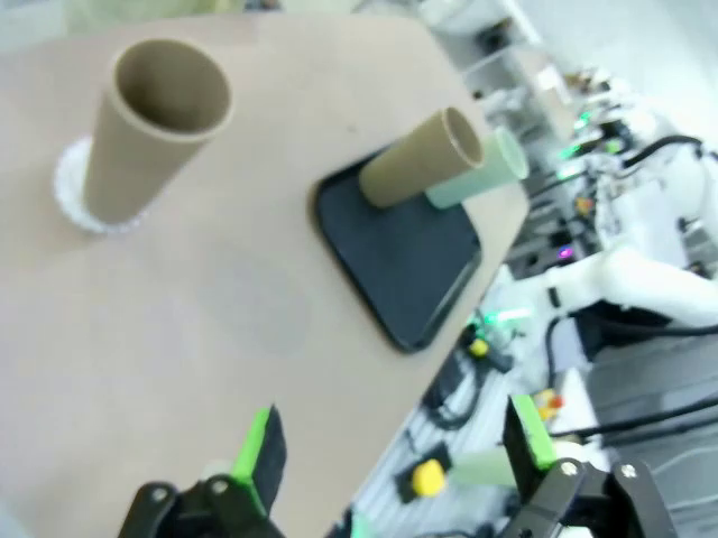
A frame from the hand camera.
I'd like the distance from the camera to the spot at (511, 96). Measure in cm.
203.5 centimetres

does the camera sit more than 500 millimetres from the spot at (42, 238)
no

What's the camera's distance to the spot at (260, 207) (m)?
0.434 metres

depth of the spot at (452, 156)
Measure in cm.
45.0 centimetres

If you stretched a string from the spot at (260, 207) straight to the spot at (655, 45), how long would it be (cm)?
492.2 centimetres

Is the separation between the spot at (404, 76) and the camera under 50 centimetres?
no

